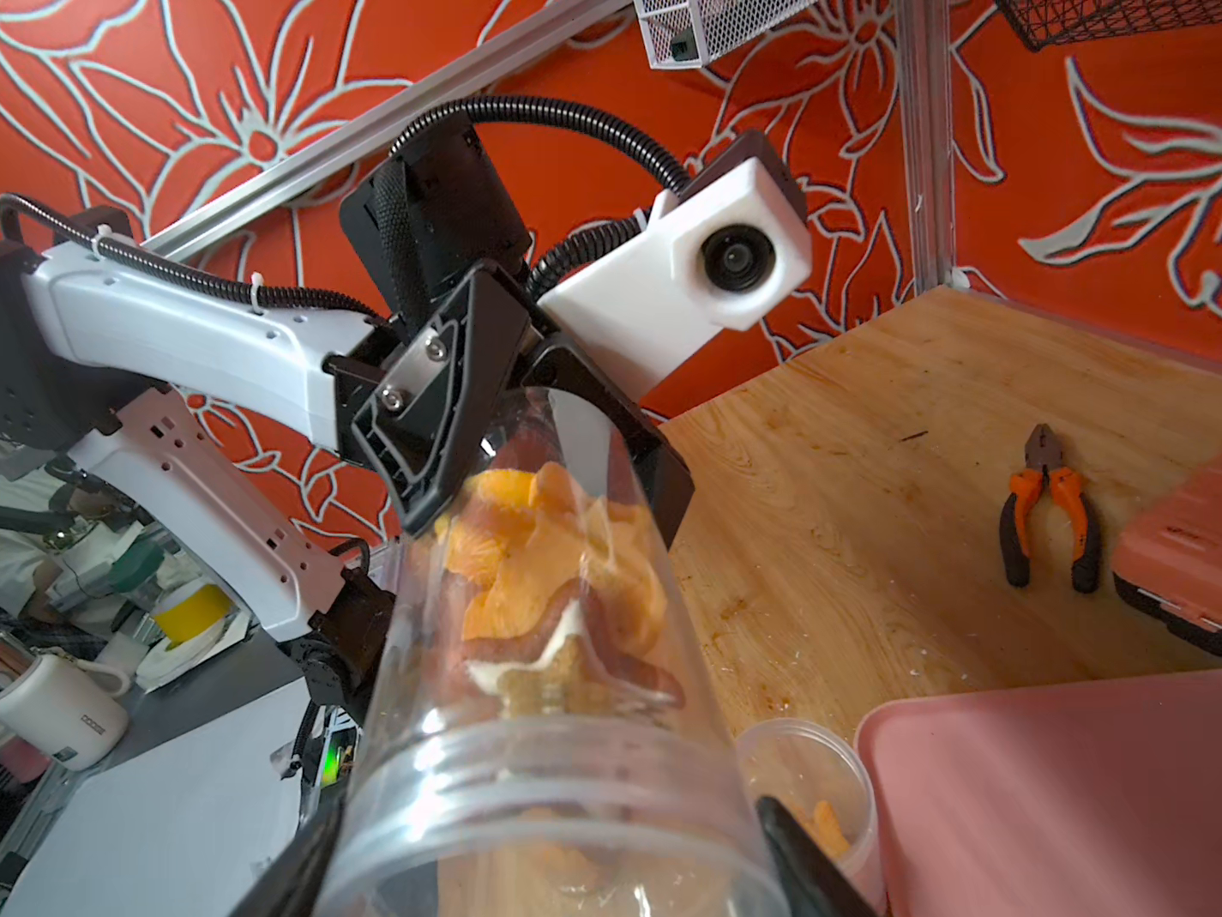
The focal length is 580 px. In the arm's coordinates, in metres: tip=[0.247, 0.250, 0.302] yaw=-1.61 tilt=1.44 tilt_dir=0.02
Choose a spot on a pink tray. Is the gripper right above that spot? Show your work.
Pink tray: at (1140, 838)
Spot straight below the gripper: (558, 830)
Offset right in the picture ≈ 0.192 m
Offset up in the picture ≈ 0.099 m
Picture right, in the arm's axes = (cos(yaw), sin(yaw)) = (cos(-1.61), sin(-1.61)) = (-0.039, -0.999)
Picture up, in the arm's axes = (-sin(yaw), cos(yaw)) = (0.999, -0.039)
Move = offset right × picture right + offset up × picture up = 0.192 × (-0.039, -0.999) + 0.099 × (0.999, -0.039) = (0.091, -0.196) m
Goal = tip + move = (0.247, 0.250) + (0.091, -0.196) = (0.338, 0.054) m
Length of the move = √(0.091² + (-0.196)²) = 0.216 m
Lined up (within 0.02 m)? 0.216 ≥ 0.02, so no
